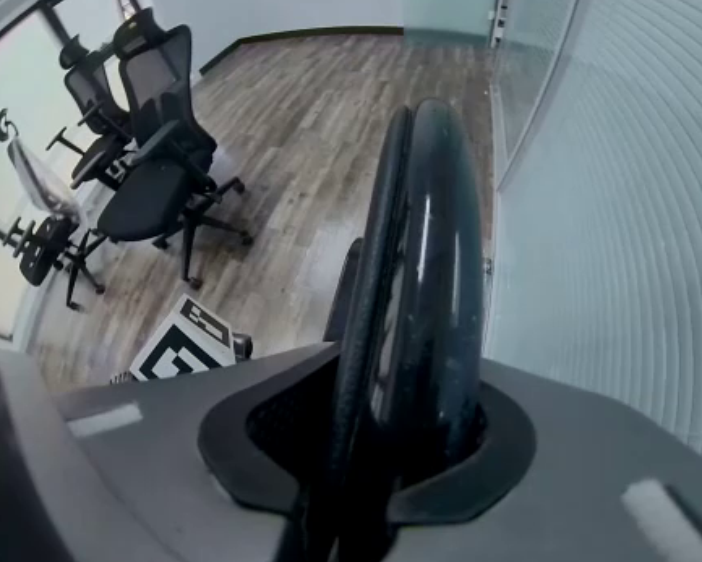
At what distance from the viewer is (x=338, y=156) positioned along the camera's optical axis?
4.071 ft

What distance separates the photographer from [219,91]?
5.533 feet

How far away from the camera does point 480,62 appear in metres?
1.326

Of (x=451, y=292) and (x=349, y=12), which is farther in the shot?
(x=349, y=12)

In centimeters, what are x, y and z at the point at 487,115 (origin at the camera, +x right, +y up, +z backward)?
(85.8, 100.7, -116.4)

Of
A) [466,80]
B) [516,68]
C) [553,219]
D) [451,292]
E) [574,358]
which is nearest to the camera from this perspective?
[451,292]

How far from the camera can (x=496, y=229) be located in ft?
3.237

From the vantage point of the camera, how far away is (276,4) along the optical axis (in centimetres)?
145.7

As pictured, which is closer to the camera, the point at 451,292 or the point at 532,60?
the point at 451,292

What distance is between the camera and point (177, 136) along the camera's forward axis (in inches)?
31.13

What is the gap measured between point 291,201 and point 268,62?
1.836 metres

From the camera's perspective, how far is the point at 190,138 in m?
0.814

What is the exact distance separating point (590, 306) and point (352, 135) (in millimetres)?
1387

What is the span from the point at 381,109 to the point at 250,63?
1.700 meters

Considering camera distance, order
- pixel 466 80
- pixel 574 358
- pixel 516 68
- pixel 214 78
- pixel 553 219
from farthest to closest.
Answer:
pixel 214 78
pixel 466 80
pixel 516 68
pixel 553 219
pixel 574 358

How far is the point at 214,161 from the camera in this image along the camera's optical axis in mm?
1380

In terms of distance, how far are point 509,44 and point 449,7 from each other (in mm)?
1042

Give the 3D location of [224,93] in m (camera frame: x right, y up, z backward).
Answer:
(-1.191, 1.605, -1.663)

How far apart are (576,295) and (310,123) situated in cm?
160.1

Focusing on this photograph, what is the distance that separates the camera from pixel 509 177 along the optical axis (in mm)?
879

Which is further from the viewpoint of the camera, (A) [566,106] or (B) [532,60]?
(B) [532,60]

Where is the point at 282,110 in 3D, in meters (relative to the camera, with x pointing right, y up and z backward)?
(-0.514, 1.177, -1.444)

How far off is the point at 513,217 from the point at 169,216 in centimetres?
126.5
